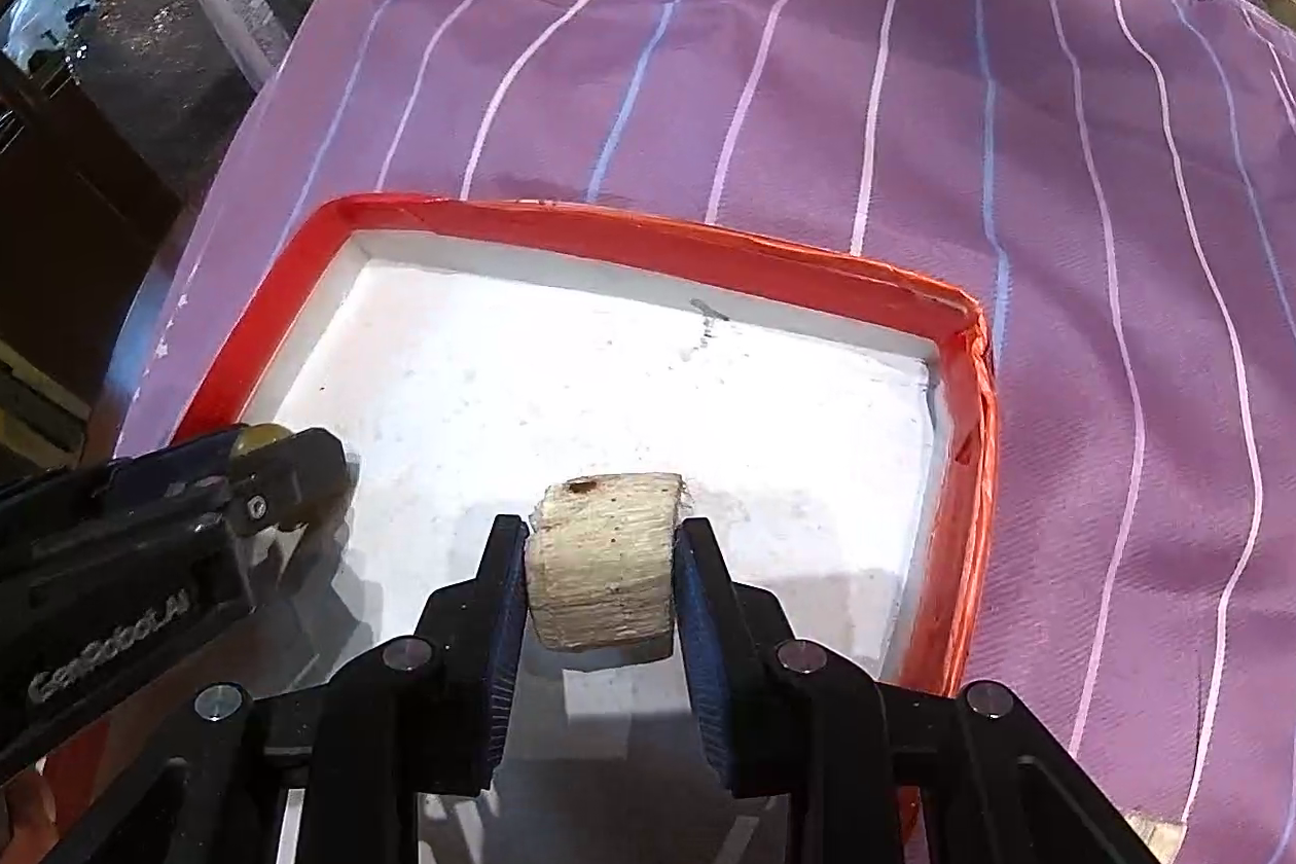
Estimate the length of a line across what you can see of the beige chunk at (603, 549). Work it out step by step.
Physical size ≈ 3.3 cm
Endpoints: (603, 475), (603, 646)
Apparent size = 646 - 475 = 171 px
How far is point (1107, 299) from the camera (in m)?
0.137
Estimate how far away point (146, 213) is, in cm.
48.3
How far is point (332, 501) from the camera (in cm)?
16.9
